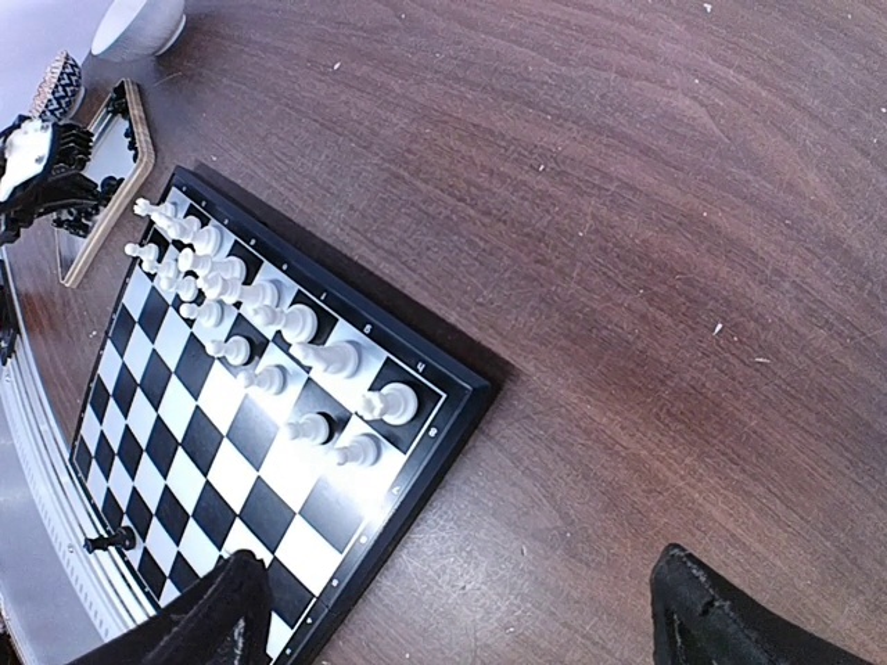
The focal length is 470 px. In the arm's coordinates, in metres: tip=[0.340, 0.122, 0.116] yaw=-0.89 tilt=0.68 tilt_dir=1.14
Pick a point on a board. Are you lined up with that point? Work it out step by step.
Board: at (183, 457)
Going straight down, the gripper lands at: (543, 497)
Gap right in the picture ≈ -0.211 m
Gap up in the picture ≈ 0.008 m
Picture right, in the arm's axes = (cos(yaw), sin(yaw)) = (cos(-0.89), sin(-0.89)) = (0.629, -0.777)
Picture up, in the arm's axes = (-sin(yaw), cos(yaw)) = (0.777, 0.629)
Move = gap right × picture right + gap up × picture up = -0.211 × (0.629, -0.777) + 0.008 × (0.777, 0.629) = (-0.127, 0.169) m
Goal = tip + move = (0.340, 0.122) + (-0.127, 0.169) = (0.213, 0.291) m
Distance to move = √((-0.127)² + 0.169²) = 0.211 m
Lined up (within 0.02 m)? 0.211 ≥ 0.02, so no
